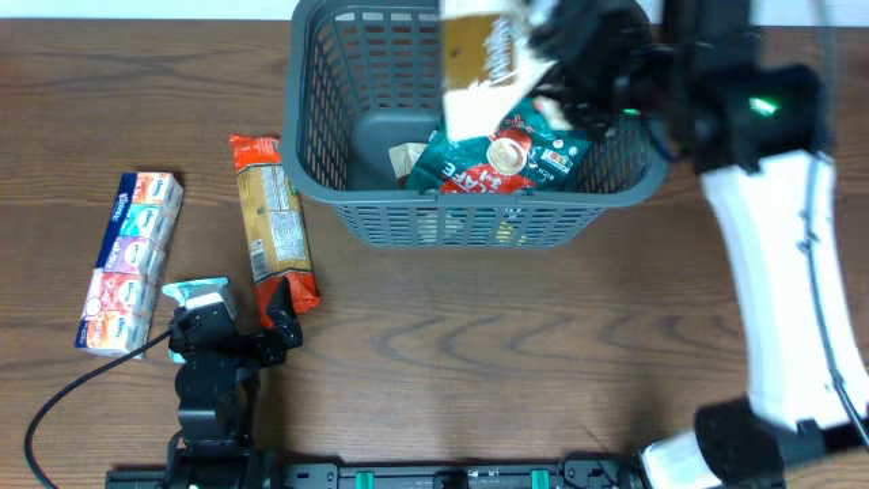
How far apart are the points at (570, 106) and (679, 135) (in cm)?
12.3
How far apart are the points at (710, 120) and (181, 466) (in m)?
0.57
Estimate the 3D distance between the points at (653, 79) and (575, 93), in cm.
7.0
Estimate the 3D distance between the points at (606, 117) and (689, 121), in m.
0.15
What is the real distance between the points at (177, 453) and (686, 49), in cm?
59.8
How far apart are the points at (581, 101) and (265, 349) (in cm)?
44.6
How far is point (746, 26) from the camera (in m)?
0.43
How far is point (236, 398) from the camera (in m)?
0.61
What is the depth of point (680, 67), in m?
0.47
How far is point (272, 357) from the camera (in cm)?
73.5
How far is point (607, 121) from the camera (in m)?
0.57
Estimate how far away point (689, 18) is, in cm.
44.4
